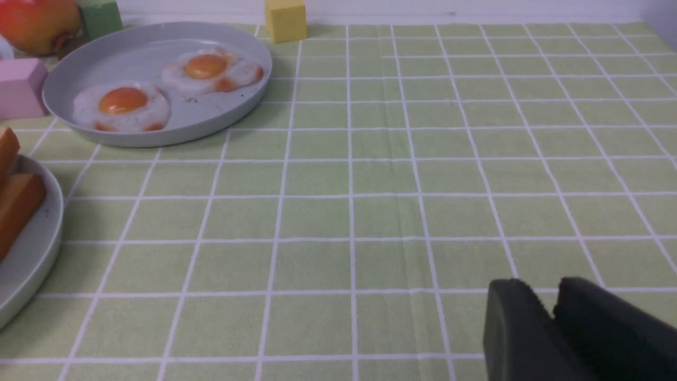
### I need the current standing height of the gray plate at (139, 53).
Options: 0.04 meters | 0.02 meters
0.02 meters

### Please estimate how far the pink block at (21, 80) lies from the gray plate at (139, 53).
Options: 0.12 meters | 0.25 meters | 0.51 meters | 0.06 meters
0.12 meters

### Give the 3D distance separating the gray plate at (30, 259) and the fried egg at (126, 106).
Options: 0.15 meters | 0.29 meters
0.15 meters

